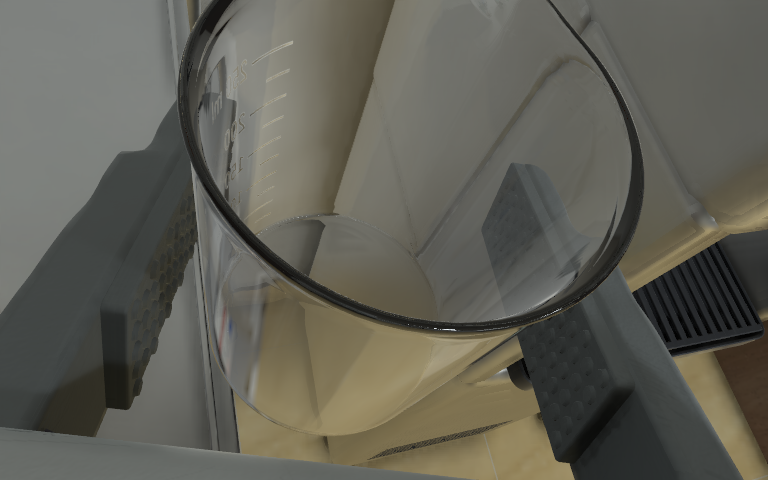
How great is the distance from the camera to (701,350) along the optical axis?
453 millimetres

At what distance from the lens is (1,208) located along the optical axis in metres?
0.22

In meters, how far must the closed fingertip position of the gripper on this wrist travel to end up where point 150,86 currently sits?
0.17

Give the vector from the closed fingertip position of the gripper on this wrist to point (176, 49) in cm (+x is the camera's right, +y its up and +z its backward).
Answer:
(-9.5, 7.0, -12.1)

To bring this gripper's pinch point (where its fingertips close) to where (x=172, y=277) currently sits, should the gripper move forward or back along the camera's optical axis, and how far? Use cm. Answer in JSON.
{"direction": "back", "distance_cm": 5.0}

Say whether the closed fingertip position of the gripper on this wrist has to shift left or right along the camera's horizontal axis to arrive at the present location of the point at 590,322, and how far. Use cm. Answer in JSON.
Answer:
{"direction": "right", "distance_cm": 3.9}

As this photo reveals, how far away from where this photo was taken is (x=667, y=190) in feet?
0.73

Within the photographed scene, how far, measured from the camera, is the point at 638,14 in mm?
227

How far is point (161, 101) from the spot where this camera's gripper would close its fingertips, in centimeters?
16.3

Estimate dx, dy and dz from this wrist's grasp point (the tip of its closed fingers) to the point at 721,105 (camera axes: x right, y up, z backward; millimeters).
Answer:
(123, 26, -51)

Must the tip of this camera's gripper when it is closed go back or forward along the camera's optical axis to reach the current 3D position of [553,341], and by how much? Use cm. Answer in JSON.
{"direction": "back", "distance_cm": 4.0}

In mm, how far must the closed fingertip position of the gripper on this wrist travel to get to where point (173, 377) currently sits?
123

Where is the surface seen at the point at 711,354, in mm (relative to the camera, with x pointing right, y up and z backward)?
(759, -265, -1287)

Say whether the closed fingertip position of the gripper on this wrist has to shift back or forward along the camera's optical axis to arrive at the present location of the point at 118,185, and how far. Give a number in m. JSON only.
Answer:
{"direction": "back", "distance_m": 0.054}

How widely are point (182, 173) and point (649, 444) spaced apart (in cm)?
8.6

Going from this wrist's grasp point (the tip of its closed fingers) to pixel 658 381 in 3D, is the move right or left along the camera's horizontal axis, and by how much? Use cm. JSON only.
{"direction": "right", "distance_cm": 4.6}

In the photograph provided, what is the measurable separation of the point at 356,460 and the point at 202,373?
0.72m

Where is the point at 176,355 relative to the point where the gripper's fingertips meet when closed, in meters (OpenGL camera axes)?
(-0.075, -0.066, -0.069)

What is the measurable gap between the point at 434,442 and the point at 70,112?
0.81m

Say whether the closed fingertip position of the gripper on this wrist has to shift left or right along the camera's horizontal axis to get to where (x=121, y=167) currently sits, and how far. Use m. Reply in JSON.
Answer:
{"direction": "left", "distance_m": 0.040}
